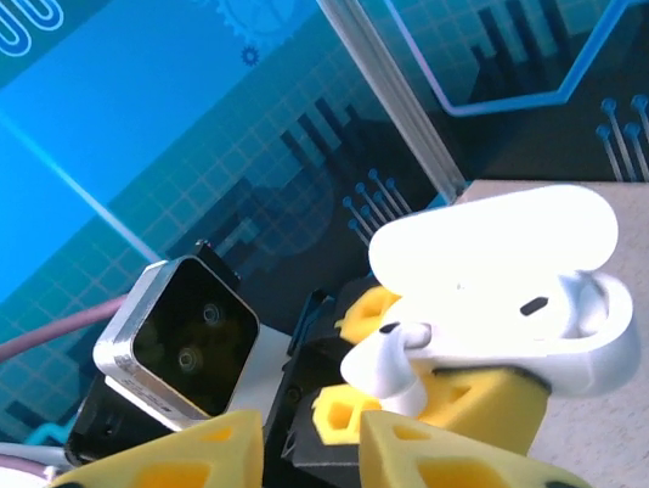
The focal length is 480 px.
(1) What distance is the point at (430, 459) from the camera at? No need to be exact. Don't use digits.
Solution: Seven centimetres
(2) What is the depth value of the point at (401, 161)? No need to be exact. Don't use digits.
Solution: Ninety-two centimetres
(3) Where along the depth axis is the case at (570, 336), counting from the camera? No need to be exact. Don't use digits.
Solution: Ten centimetres
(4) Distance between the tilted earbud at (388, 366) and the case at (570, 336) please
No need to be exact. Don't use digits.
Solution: Four centimetres
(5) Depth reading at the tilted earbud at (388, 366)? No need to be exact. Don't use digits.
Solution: Twelve centimetres
